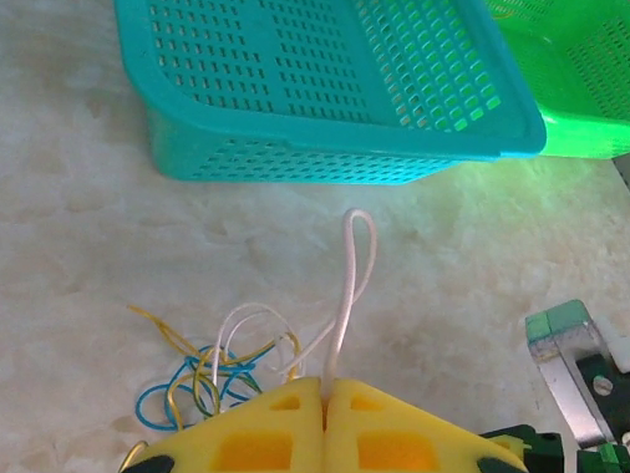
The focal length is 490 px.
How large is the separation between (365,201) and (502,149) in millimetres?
110

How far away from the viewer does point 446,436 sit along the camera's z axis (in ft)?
0.232

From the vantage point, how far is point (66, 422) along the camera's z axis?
0.216 m

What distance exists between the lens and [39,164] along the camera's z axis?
0.844 ft

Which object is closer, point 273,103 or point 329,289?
point 329,289

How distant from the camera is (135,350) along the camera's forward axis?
24.2 centimetres

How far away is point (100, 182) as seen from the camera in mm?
270

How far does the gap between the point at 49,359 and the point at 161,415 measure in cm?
5.7

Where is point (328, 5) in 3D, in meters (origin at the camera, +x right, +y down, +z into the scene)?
(0.012, -0.209, 0.437)

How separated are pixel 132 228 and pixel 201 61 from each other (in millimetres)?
138

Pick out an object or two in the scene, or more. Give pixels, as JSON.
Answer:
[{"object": "white strand", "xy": [354, 285]}]

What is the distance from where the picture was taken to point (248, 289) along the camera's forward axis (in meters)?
0.286

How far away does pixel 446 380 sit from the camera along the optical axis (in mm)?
327

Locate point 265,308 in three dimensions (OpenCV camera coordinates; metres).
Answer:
(-0.028, 0.041, 0.283)

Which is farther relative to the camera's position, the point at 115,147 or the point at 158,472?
the point at 115,147

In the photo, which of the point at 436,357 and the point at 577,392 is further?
the point at 436,357

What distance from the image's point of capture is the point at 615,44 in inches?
23.47

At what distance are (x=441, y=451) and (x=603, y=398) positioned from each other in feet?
0.381
